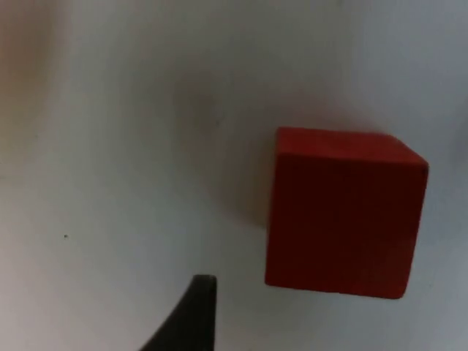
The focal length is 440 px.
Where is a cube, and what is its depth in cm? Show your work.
Location: (344, 213)
Endpoints: (269, 204), (419, 219)
Size in pixels = sqrt((419 - 269)**2 + (219 - 204)**2) = 151 px
Physical size ~ 5.0 cm
Distance = focal length * physical size / size in pixels = 440 * 5.0 / 151 = 14.6 cm
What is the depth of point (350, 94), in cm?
19.3
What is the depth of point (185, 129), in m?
0.20
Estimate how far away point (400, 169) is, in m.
0.15
